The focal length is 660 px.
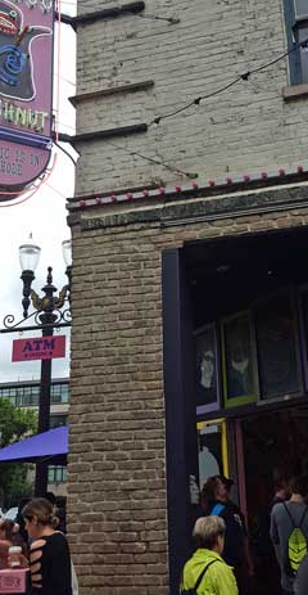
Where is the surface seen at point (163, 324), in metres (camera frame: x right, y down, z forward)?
(0.08, 0.23, 5.68)

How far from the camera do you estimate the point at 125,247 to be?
6040 mm

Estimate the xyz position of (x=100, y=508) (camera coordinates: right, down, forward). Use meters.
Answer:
(-0.44, 1.72, 5.31)

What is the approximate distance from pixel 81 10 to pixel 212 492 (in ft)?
16.6

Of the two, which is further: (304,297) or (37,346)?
(37,346)

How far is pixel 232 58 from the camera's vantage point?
640 centimetres

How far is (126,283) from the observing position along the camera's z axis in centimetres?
591

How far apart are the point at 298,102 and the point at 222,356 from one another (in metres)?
3.13

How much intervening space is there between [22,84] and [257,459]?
189 inches

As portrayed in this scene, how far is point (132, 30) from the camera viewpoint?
6.83m

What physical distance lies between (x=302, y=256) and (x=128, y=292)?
1.75 metres

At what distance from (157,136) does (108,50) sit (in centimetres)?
118

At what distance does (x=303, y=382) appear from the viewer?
22.0 feet

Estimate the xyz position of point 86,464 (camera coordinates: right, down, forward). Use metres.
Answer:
(-0.56, 1.40, 5.45)

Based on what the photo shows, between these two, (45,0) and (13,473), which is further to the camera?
(13,473)

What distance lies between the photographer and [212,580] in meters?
3.77

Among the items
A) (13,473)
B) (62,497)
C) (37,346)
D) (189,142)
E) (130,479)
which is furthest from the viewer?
(13,473)

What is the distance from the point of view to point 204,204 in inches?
233

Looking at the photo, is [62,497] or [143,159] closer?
[143,159]

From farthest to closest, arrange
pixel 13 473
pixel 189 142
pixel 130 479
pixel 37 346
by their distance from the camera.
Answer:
1. pixel 13 473
2. pixel 37 346
3. pixel 189 142
4. pixel 130 479

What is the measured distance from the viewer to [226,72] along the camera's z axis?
638cm

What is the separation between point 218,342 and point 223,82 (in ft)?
10.1

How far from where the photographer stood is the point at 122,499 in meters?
5.28
